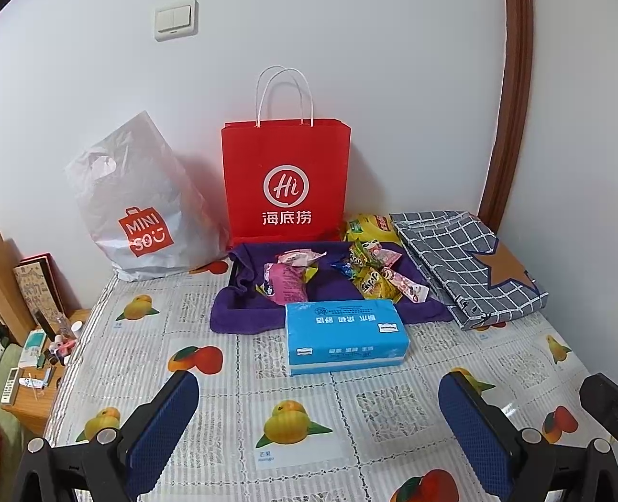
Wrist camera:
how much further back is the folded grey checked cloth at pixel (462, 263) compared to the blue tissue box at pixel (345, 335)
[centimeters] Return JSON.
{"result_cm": 22.3}
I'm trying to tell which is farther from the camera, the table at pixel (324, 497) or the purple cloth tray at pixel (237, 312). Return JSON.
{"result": "purple cloth tray"}
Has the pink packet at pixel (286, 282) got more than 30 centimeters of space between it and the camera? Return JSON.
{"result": true}
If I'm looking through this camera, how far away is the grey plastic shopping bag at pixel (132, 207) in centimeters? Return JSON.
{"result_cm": 45.4}
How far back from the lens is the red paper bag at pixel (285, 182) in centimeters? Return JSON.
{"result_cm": 53.9}
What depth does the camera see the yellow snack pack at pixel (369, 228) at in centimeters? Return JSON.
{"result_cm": 65.0}
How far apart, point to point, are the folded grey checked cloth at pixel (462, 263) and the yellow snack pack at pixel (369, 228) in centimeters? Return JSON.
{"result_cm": 22.2}
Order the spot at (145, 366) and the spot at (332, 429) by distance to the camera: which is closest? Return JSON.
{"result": "spot at (332, 429)"}
